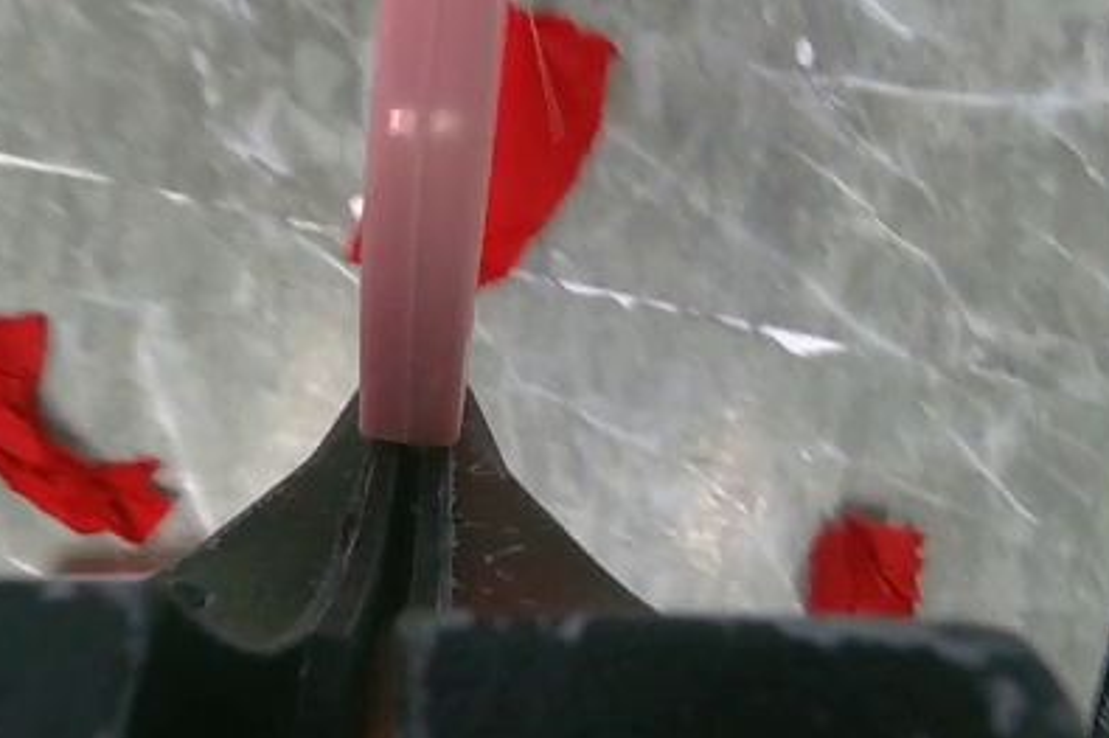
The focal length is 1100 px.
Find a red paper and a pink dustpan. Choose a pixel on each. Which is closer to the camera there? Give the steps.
Red paper: pixel (91, 498), depth ~ 32.6 cm
Pink dustpan: pixel (433, 105), depth ~ 10.1 cm
Depths: 10.1 < 32.6
Closer to the camera: pink dustpan
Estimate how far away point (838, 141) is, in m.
0.333
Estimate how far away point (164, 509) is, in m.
0.332
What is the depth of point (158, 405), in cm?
33.6
